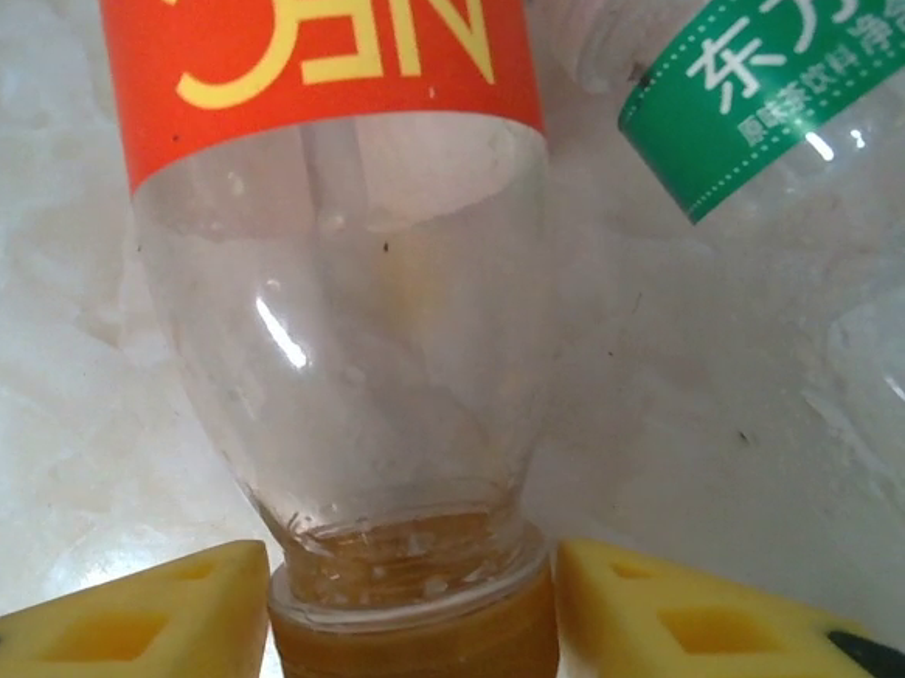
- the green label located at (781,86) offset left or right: 4.0 centimeters right
